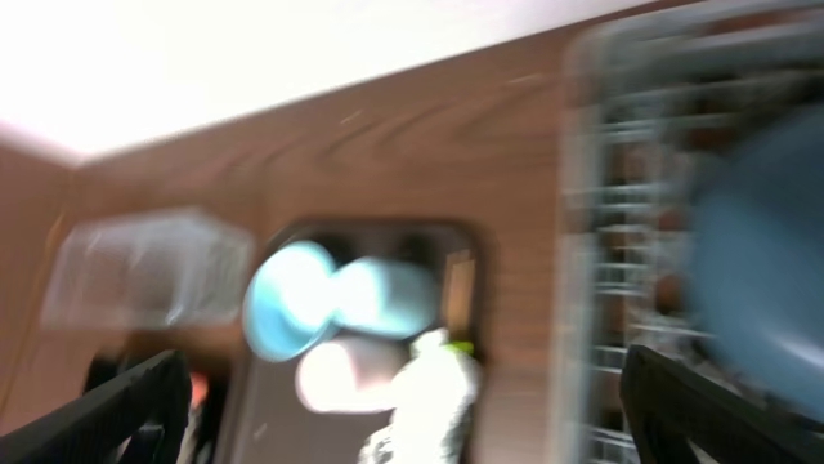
Please estimate how far the small pale blue bowl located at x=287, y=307 lies ahead of the gripper tips along its pointing axis. (in inches) Round it. Say it as you would aloud.
Answer: Thirteen inches.
From the wrist camera, does the small pale blue bowl show up left or right of the gripper?
Answer: Left.
